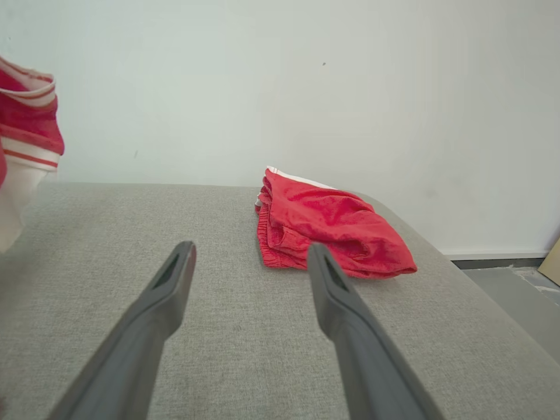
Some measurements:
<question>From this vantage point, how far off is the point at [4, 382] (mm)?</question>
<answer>It's about 153 mm away.</answer>
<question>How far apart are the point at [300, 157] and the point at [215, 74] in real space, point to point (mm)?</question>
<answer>Estimated: 247 mm.</answer>
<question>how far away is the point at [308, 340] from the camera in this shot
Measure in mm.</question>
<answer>Roughly 219 mm from the viewpoint.</answer>
